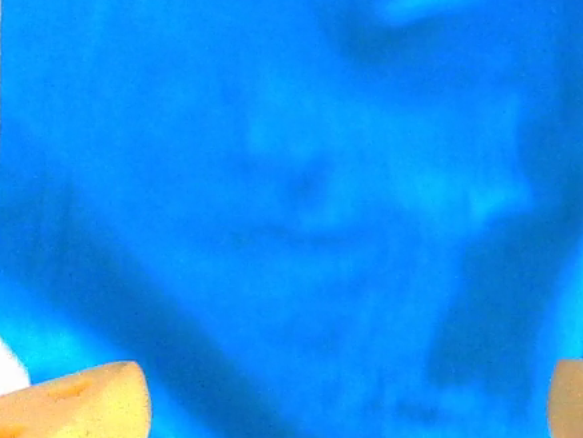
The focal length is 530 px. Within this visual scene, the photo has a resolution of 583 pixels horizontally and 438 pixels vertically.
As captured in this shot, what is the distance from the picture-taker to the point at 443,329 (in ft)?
0.454

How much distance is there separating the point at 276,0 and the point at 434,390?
0.112 meters

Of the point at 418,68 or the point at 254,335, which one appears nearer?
the point at 418,68

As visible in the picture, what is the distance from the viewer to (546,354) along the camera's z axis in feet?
0.437

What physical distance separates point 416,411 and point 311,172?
0.233 feet

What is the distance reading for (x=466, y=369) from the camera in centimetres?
13.8

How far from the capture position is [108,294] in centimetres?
15.7

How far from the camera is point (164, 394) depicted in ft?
0.519

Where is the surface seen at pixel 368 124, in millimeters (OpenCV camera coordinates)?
(20, -24, 133)

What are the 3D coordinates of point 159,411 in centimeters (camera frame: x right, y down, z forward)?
(-3.8, 5.6, 15.9)

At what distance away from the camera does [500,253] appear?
0.433ft

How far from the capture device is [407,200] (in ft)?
0.443

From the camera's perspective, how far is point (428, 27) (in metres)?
0.127

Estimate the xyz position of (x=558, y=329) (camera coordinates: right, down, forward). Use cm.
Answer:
(6.9, 2.9, 13.2)

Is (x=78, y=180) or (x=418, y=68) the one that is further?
(x=78, y=180)

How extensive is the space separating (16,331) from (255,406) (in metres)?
0.075

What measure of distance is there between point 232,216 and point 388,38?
0.063m

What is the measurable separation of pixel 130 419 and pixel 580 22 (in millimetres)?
128

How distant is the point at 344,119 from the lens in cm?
13.4

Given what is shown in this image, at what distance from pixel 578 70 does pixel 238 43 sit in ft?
0.282
